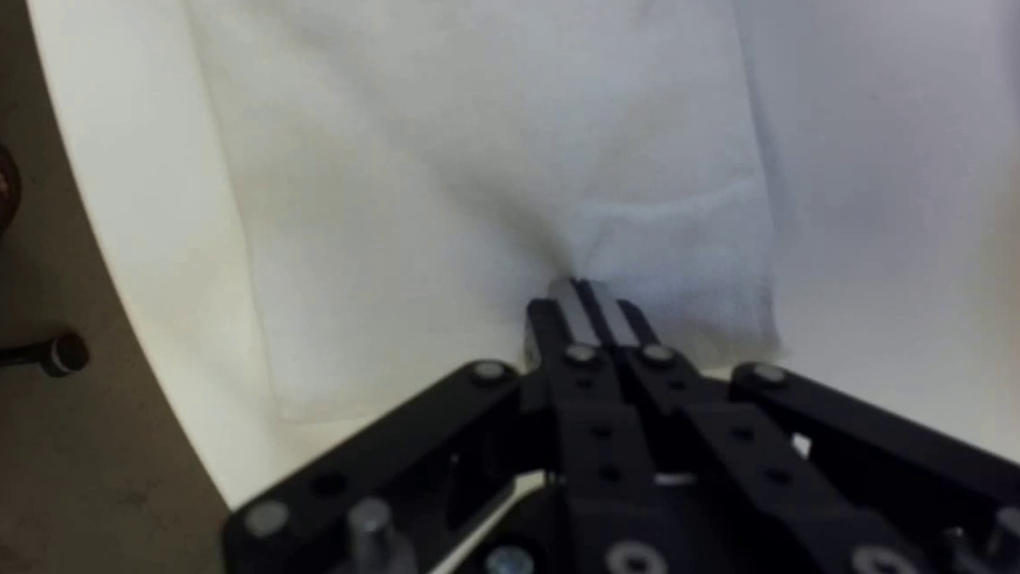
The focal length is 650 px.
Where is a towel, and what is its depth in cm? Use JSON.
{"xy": [478, 89], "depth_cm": 17.6}
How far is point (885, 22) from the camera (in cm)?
16.9
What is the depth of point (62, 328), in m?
1.004
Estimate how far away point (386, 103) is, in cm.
18.0
